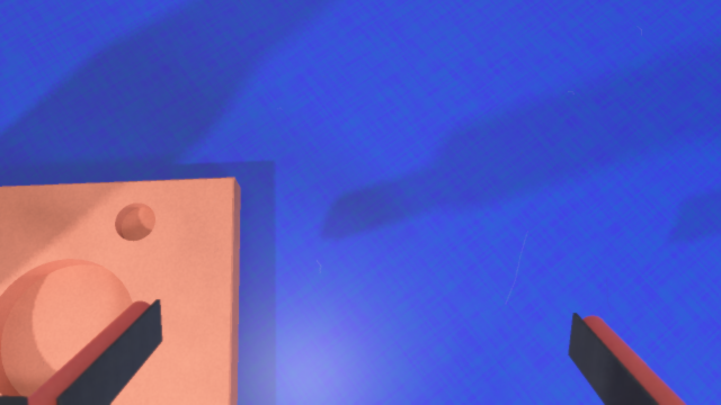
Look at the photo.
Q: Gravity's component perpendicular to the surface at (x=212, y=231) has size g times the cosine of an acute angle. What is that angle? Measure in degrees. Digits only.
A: 0
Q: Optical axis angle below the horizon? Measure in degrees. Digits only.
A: 72
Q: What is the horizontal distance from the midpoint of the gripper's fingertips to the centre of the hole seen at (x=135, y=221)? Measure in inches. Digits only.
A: 3
